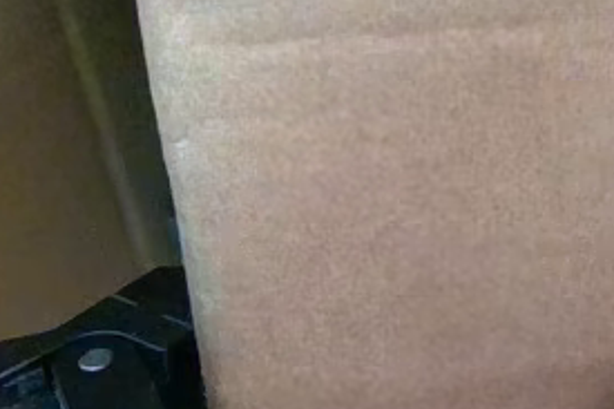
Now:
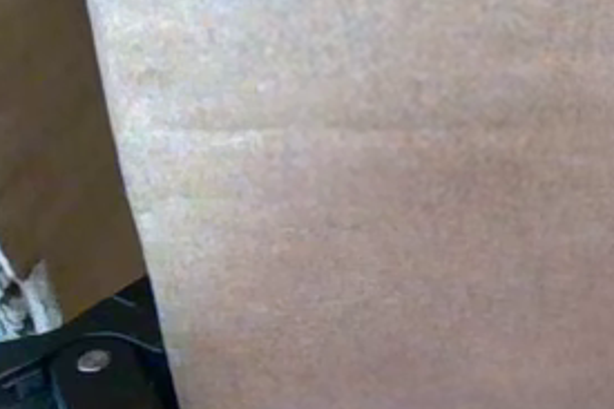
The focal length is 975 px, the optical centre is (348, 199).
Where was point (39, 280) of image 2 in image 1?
out of view
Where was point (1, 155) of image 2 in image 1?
out of view
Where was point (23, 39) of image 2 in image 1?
out of view
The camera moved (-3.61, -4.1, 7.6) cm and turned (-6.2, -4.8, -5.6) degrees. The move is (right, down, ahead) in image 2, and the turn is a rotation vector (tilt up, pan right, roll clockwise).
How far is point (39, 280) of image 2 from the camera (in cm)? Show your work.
In image 1: out of view, so can't triangulate
Depth by eye ≈ 16.2 cm
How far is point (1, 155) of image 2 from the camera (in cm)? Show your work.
In image 1: out of view, so can't triangulate
Depth by eye ≈ 15.1 cm
